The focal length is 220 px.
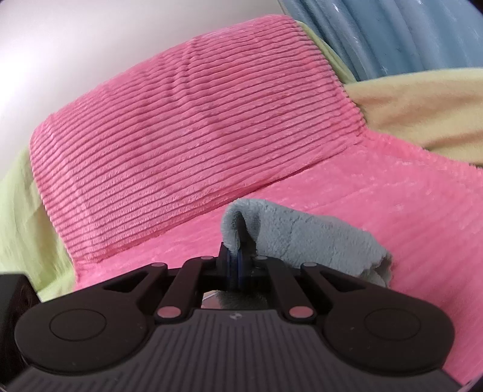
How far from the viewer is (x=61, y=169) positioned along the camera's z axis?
1.434ft

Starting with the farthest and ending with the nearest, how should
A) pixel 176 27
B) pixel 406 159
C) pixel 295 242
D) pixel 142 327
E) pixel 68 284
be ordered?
pixel 176 27
pixel 68 284
pixel 406 159
pixel 295 242
pixel 142 327

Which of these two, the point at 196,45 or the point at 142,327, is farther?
the point at 196,45

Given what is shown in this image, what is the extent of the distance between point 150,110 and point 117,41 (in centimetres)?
41.0

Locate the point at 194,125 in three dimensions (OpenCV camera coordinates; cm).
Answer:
(-9.5, -14.9, 46.0)

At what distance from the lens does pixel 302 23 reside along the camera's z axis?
1.587 ft

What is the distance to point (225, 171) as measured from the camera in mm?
471

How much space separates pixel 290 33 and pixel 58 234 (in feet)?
2.72

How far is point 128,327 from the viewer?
0.05 m

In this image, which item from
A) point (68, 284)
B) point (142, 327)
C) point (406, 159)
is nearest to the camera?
point (142, 327)

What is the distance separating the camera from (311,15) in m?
0.51

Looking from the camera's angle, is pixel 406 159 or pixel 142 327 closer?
pixel 142 327

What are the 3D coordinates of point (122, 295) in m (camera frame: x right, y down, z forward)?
(-0.037, 0.032, 0.060)

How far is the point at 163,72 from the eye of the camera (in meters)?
0.46

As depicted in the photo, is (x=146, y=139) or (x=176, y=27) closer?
(x=146, y=139)

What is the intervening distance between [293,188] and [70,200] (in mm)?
528

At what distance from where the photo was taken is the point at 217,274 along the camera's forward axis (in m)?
0.09

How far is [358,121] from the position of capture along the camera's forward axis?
0.48 meters

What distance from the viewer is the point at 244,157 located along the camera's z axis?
0.47 m

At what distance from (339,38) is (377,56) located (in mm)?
121

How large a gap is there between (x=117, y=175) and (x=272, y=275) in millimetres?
475

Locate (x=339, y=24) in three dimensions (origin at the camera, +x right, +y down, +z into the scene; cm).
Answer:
(27.6, -46.5, 43.5)

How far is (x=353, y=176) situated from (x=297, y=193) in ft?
0.35
